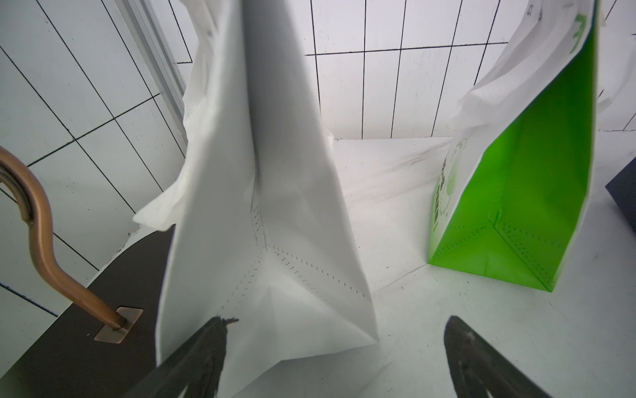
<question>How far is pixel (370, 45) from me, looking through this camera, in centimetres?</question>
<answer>34.3</answer>
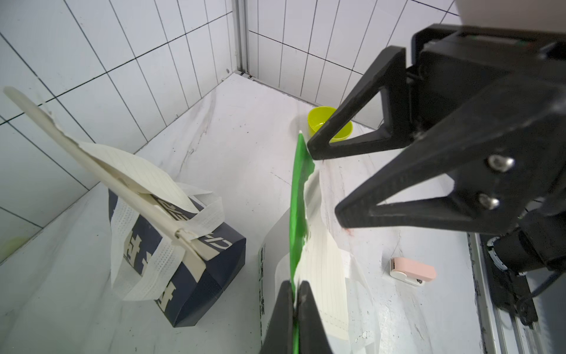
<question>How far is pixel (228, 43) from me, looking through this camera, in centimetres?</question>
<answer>57.0</answer>
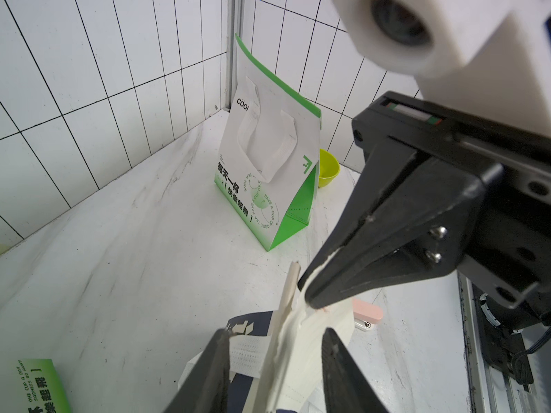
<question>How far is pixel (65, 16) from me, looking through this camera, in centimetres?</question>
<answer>30.8</answer>
